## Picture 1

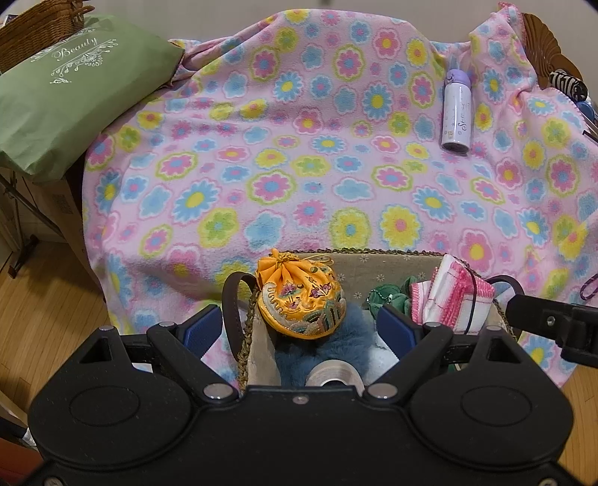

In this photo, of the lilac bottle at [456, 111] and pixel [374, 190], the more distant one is the lilac bottle at [456, 111].
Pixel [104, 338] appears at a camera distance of 6.9 cm.
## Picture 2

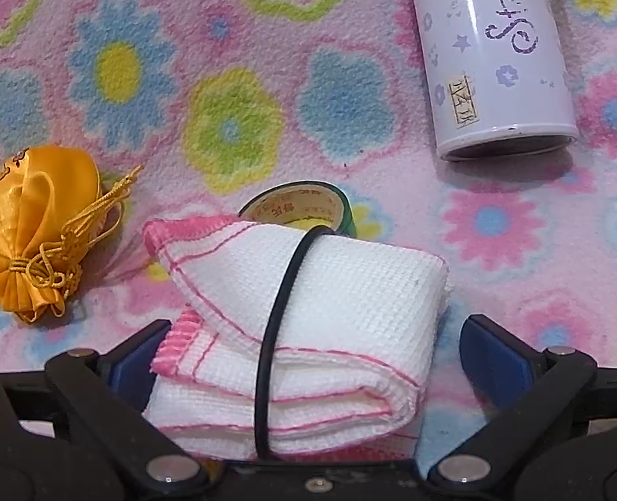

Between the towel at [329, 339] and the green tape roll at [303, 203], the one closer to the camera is the towel.
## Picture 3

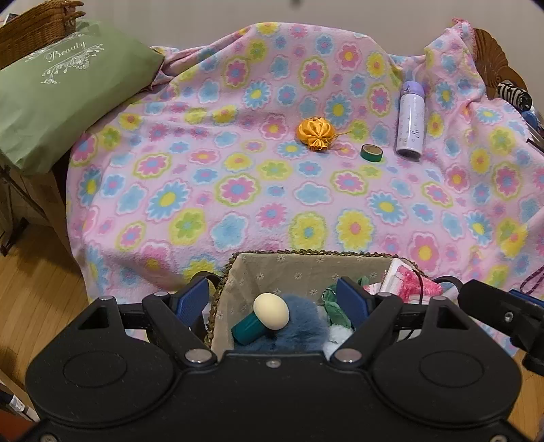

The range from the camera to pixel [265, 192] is 37.5 cm.
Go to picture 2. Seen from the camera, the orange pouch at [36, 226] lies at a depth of 18.9 cm.
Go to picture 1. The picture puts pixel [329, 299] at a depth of 22.4 cm.
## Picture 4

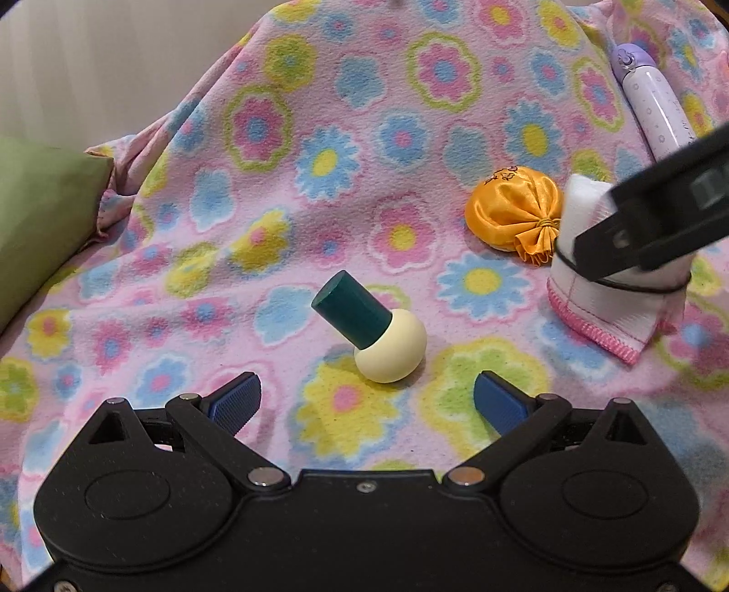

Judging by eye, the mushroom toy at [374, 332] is 15.1 cm from the camera.
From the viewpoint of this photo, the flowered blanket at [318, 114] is 26.9 cm away.
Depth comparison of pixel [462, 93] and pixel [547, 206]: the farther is pixel [462, 93].
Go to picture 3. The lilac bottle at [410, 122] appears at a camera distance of 47.7 cm.
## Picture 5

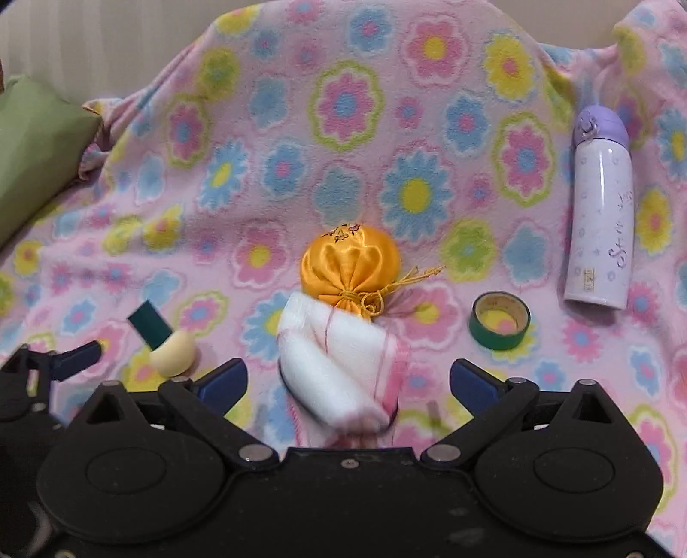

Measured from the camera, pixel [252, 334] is 24.0 cm away.
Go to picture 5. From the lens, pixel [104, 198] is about 32.8 cm away.
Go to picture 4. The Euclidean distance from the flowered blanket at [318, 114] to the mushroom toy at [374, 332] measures 21.9 cm.
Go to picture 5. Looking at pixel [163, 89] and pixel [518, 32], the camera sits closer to pixel [518, 32].
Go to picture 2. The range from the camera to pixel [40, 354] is 18.3 cm.
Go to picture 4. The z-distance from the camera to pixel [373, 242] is 26.8 cm.
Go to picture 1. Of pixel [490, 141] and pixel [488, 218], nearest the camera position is pixel [488, 218].
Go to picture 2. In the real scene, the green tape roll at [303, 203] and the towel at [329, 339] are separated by 10.1 cm, point to point.
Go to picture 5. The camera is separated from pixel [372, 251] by 23.4 cm.
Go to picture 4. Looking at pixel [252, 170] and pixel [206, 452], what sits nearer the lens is pixel [206, 452].
